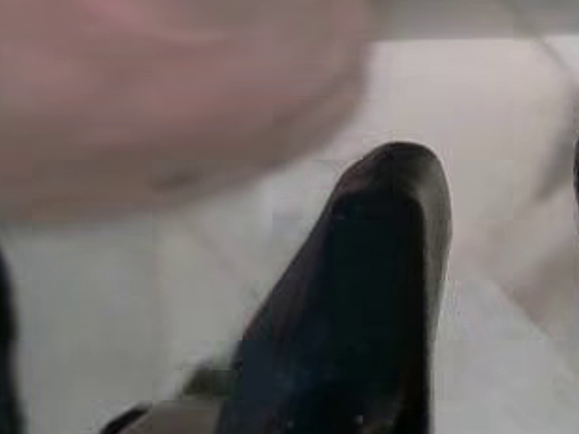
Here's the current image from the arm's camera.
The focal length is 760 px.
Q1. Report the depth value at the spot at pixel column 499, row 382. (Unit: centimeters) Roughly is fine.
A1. 63 centimeters

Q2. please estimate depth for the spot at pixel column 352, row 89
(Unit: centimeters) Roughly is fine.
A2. 62 centimeters

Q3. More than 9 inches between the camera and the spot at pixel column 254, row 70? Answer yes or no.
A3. yes

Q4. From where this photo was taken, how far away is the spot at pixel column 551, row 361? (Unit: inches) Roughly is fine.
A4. 25 inches

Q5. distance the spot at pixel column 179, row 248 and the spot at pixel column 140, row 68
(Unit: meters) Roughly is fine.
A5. 0.30 meters

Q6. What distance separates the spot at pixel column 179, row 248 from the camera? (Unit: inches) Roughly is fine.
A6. 25 inches

